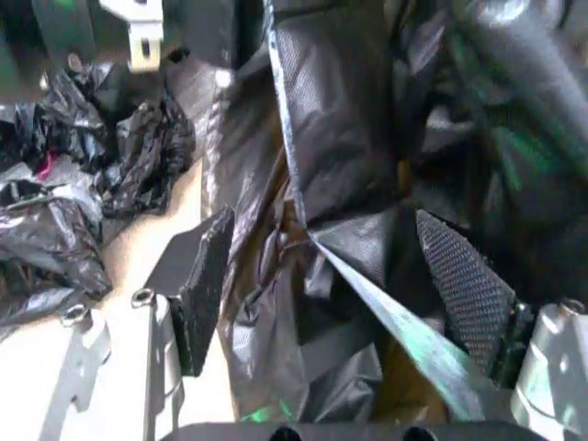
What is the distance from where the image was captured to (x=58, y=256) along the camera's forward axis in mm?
522

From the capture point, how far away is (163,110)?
0.61m

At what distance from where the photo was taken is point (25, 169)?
608 millimetres

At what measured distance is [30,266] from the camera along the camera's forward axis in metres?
0.53

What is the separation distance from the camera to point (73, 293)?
53.0cm

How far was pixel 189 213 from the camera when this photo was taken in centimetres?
64.5

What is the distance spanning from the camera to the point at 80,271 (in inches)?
20.88

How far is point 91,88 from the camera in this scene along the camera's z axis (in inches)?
21.80
